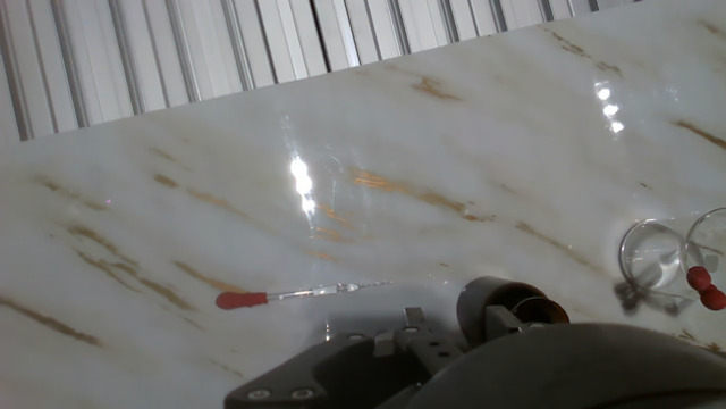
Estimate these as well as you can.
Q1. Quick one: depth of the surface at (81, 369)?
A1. About 0.404 m.

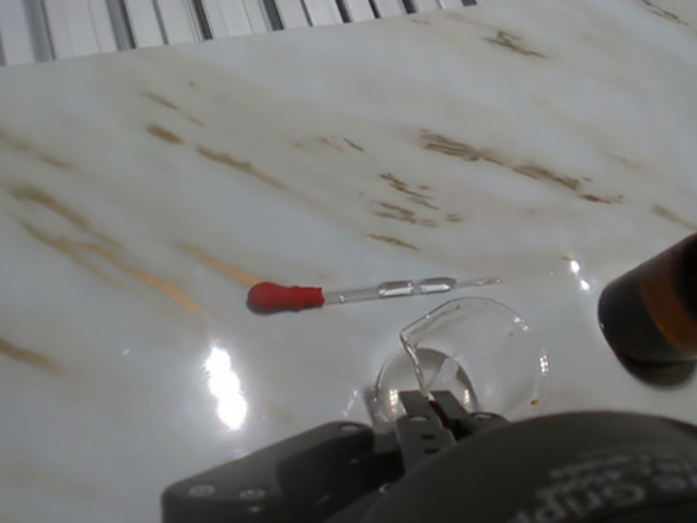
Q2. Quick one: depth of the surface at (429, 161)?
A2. About 0.392 m.

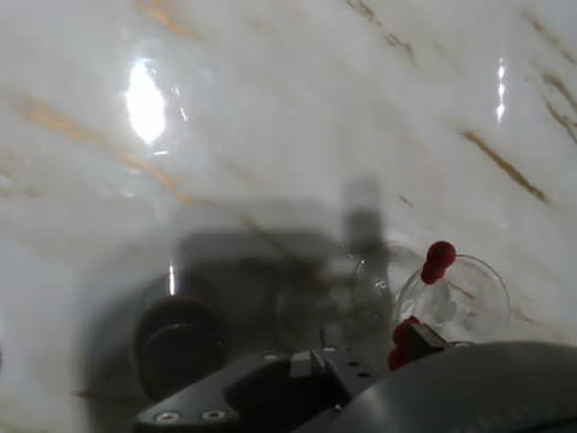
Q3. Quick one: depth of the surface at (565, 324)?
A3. About 0.436 m.

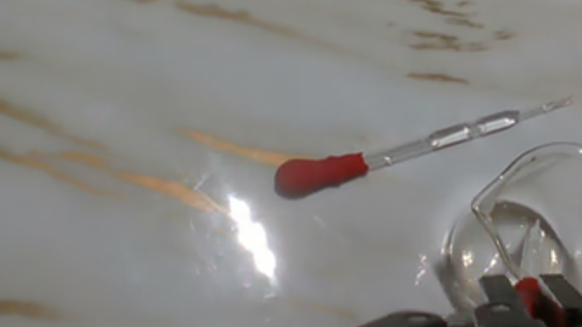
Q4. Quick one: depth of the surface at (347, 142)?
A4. About 0.338 m.

